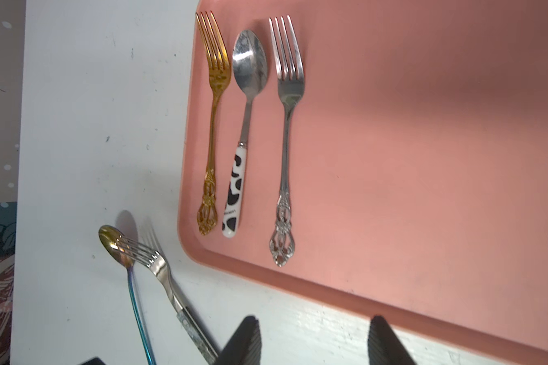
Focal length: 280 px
Side offset from my fingertips to the silver fork at [288, 65]? [mm] No need to be exact.
24 millimeters to the left
alignment move for the pink tray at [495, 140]? [mm] No need to be exact.
131 millimeters to the right, then 19 millimeters up
What is the forward (approach-axis) distance from the jaw tips to the silver fork at [288, 65]? [mm] No need to be exact.
about 207 millimeters
What's the z-distance of the pink tray from the camera? [mm] No need to be exact.
about 199 millimeters
